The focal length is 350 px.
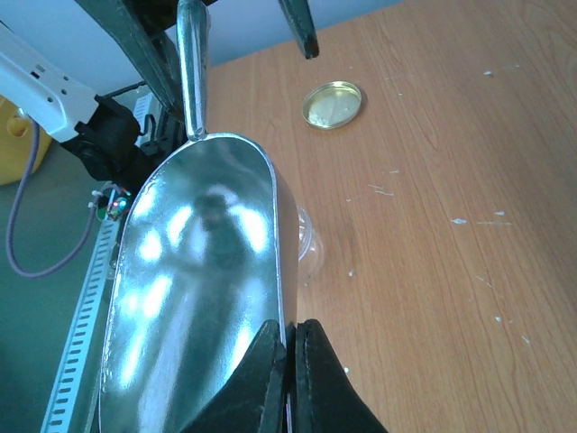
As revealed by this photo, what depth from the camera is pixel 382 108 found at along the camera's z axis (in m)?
0.47

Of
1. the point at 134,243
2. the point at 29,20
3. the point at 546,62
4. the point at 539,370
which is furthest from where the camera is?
the point at 29,20

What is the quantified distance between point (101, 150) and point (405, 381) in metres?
0.42

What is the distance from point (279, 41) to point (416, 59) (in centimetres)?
29.3

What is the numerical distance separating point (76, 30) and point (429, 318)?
767 mm

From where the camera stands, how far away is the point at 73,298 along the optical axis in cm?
49.1

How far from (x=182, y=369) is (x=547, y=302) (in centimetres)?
31.1

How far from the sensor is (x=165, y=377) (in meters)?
0.13

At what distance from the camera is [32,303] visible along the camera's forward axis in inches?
20.25

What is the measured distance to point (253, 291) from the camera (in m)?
0.13

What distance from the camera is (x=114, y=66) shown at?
0.72 meters

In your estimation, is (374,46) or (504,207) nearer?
(504,207)

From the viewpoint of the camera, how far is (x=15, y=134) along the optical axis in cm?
65.7

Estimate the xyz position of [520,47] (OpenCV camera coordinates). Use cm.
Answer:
(29.7, -21.6, 44.9)

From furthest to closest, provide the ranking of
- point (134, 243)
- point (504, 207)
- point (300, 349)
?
point (504, 207)
point (134, 243)
point (300, 349)

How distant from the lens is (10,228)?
1.741ft

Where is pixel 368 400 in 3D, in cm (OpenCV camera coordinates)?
(6.9, 16.2, 30.8)

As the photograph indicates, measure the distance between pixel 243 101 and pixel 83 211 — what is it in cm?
32.5

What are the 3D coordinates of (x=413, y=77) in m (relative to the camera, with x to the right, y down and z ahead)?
(0.172, -0.192, 0.485)

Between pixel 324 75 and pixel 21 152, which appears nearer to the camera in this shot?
pixel 324 75

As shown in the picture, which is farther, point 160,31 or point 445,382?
point 445,382

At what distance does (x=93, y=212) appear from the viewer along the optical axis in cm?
56.3
